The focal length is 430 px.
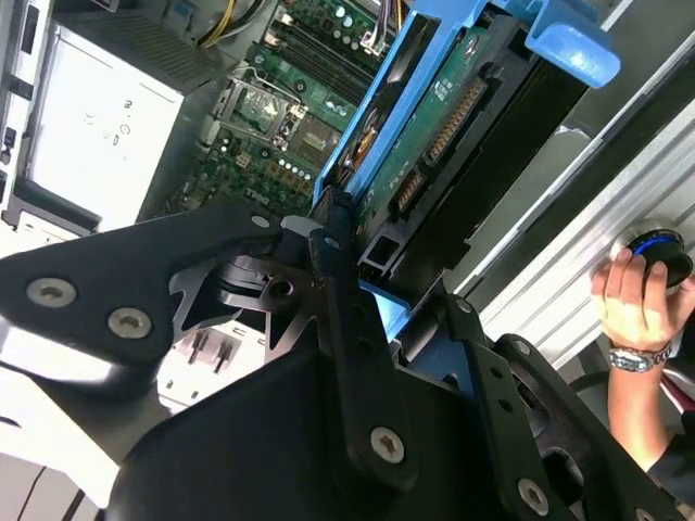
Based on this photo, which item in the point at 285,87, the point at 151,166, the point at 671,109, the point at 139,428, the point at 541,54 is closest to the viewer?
the point at 139,428

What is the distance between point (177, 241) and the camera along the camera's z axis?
0.294 ft

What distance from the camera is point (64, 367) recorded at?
0.201ft

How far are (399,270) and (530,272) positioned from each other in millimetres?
448

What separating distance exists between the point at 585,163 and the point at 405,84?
0.18 meters

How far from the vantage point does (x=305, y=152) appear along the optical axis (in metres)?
0.43

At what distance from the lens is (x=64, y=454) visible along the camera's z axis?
0.06 m

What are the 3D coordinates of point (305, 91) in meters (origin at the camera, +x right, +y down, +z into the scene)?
(-0.037, -0.155, 0.399)

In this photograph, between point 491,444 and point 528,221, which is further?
point 528,221

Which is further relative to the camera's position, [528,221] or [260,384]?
[528,221]

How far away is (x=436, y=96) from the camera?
0.12 m

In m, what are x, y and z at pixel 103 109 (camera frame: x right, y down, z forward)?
(-0.155, -0.096, 0.274)

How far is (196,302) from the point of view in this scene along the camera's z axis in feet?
0.33

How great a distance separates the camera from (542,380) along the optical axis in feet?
0.35

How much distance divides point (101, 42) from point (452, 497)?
1.004 ft

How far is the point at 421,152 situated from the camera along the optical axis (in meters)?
0.11

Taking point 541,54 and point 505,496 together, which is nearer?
point 505,496

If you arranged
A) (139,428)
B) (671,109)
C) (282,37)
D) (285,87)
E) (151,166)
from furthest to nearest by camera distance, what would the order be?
1. (285,87)
2. (282,37)
3. (151,166)
4. (671,109)
5. (139,428)

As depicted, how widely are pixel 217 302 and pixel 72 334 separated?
0.147ft

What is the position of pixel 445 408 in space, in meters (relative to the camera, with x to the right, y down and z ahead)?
(0.020, 0.030, 0.085)

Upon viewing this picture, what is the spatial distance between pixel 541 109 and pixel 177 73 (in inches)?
10.37

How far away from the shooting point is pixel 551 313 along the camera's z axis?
552 millimetres
